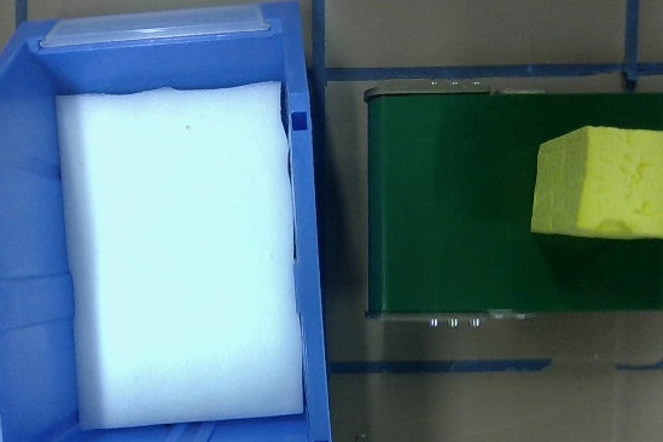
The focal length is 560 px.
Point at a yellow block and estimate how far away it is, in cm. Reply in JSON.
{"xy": [599, 173], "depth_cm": 27.4}
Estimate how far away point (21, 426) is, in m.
0.291
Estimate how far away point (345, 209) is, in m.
0.386
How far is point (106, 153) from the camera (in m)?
0.364
